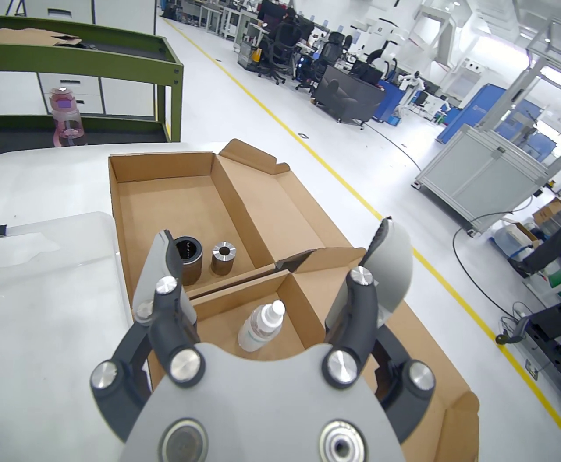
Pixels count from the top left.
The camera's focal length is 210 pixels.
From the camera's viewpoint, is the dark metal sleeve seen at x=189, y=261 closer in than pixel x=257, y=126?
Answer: Yep.
